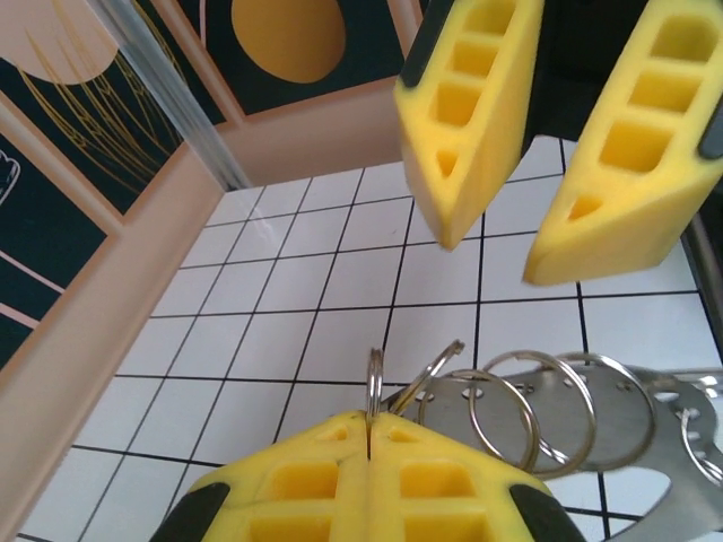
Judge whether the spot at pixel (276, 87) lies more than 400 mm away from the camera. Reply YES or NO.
YES
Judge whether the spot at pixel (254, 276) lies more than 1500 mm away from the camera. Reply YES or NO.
NO
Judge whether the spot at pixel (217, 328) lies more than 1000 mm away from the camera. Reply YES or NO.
NO
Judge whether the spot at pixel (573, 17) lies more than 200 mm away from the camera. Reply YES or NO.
NO
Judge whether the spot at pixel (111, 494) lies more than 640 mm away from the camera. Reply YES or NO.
NO
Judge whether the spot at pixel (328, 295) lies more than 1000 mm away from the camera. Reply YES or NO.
NO
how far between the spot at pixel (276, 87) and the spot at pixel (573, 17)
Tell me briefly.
698 mm
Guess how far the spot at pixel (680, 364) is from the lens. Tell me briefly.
Maybe 371 mm.
